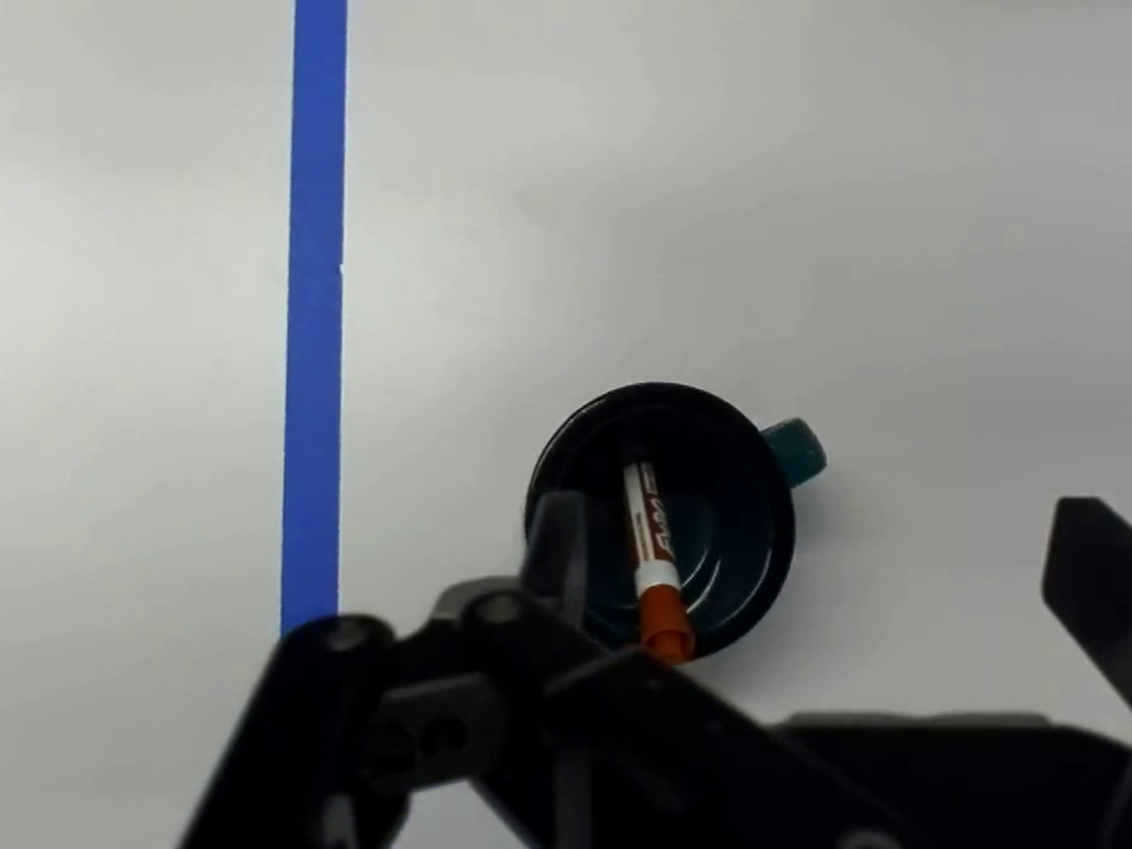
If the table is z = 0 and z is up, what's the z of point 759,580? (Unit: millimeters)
Its height is 91 millimetres.
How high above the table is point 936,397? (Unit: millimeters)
Its height is 0 millimetres.
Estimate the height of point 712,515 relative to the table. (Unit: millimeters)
Its height is 23 millimetres.
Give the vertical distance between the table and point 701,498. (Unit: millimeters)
Its height is 18 millimetres.
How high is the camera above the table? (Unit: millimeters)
The camera is at 409 millimetres.
